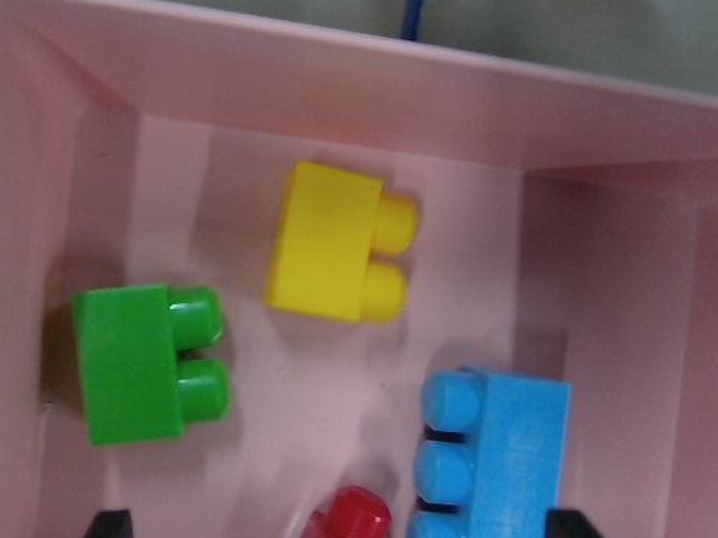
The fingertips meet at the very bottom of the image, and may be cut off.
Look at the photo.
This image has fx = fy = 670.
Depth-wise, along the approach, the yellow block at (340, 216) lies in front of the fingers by 13 centimeters.
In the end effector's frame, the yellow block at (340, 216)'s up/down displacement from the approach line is 7 centimeters up.
